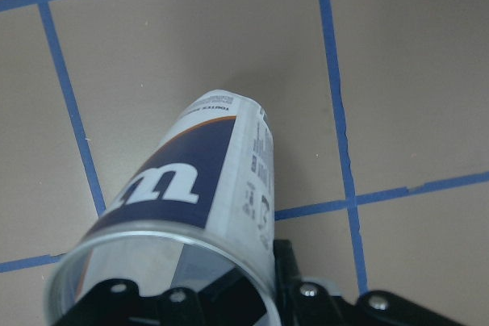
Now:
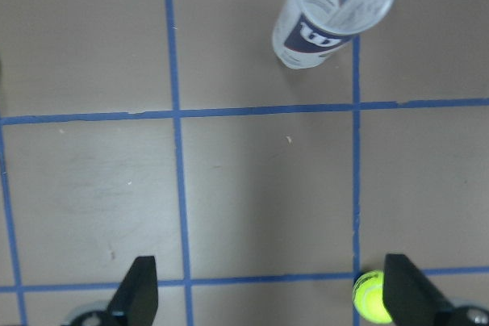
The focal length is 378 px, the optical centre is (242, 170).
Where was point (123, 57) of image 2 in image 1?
[25, 188]
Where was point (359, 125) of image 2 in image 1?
[358, 225]
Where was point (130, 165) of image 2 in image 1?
hidden
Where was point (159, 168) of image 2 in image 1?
hidden
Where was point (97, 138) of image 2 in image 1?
[17, 291]
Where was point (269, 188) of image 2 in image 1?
hidden
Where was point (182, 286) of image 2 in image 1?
out of view
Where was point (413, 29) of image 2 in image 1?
[417, 86]
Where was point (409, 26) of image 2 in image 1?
[411, 83]
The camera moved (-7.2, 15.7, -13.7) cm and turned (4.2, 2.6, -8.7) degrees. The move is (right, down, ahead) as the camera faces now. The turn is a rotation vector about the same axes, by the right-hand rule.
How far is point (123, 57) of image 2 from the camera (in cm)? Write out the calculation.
Same point in image 1: (25, 188)
Lens distortion: small
Corrected for the turn = (25, 188) rotated by (-4.2, -2.6, 8.7) degrees = (-1, 181)
Shift in x = -1 - 123 = -124 px
Pixels from centre = -1 - 242 = -243 px
Depth = (focal length * move right - pixels from centre * move ahead) / shift = (378 * (-7.2) - (-243) * (-13.7)) / (-124) = (-2721.6 - 3329.1) / (-124) = -6050.7 / (-124) = 48.8 cm
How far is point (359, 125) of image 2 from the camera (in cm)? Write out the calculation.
Same point in image 1: (358, 225)
Lens distortion: small
Corrected for the turn = (358, 225) rotated by (-4.2, -2.6, 8.7) degrees = (329, 268)
Shift in y = 268 - 125 = 143 px
Pixels from centre = 268 - 170 = 98 px
Depth = (focal length * move down - pixels from centre * move ahead) / shift = (378 * 15.7 - 98 * (-13.7)) / 143 = (5934.6 - (-1342.6)) / 143 = 7277.2 / 143 = 50.9 cm
